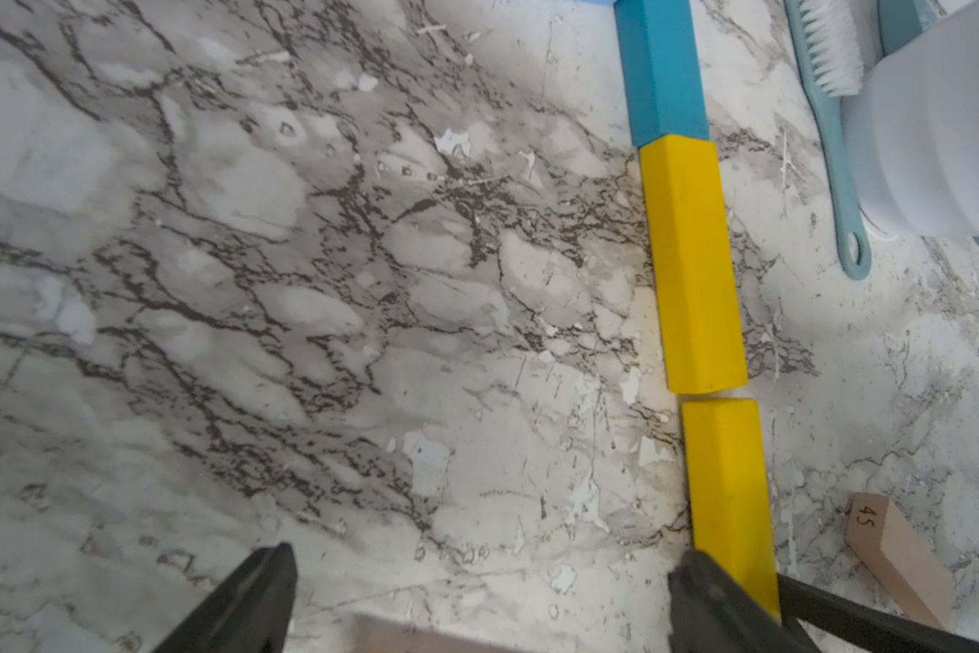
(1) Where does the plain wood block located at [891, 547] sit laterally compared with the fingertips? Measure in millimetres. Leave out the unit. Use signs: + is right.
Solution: 191
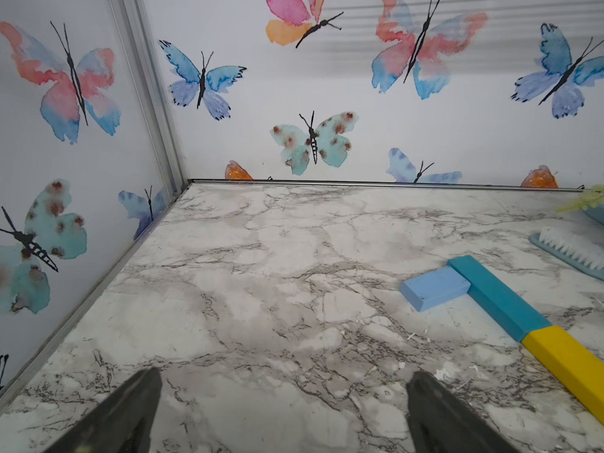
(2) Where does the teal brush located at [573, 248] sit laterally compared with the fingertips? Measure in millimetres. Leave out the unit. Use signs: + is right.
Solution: 340
